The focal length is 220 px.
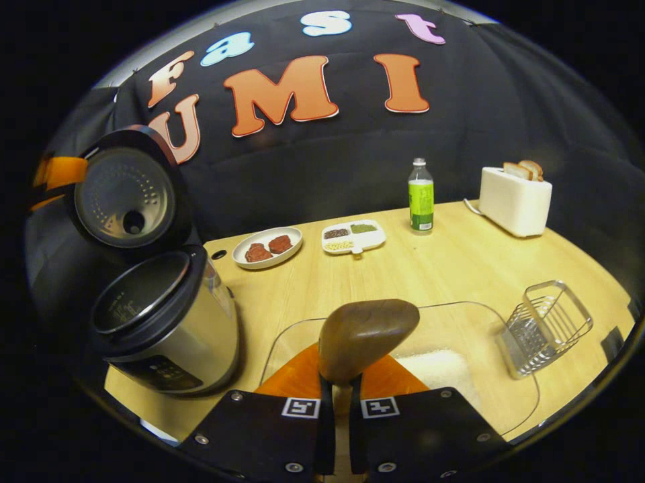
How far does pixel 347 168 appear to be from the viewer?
677 millimetres

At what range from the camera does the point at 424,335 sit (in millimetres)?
243

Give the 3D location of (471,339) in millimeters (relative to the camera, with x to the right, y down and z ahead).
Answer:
(195, 147, 206)

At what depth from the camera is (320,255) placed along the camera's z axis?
52.1 centimetres

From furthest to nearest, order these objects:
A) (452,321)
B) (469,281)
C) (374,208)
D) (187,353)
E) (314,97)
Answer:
(374,208) > (314,97) > (469,281) > (452,321) > (187,353)

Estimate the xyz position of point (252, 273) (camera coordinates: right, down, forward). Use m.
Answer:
(-0.174, 0.089, 0.512)

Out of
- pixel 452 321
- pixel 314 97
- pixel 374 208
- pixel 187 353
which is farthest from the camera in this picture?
pixel 374 208

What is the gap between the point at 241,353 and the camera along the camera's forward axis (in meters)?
0.276

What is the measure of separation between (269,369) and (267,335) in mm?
75

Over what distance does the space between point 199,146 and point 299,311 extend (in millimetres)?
680

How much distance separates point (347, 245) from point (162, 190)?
1.343ft

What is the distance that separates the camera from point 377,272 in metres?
0.407

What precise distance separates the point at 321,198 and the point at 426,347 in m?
0.620

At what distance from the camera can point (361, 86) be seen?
52.2cm

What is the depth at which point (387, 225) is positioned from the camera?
59.2 cm

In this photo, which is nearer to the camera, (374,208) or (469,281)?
(469,281)

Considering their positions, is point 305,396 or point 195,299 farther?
point 195,299

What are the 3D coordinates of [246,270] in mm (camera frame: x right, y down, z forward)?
(-196, 84, 531)

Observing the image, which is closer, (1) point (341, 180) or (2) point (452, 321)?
(2) point (452, 321)

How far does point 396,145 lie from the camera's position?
62.5 cm

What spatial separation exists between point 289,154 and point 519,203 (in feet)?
2.240

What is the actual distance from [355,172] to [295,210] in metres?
0.257

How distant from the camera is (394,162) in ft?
2.153
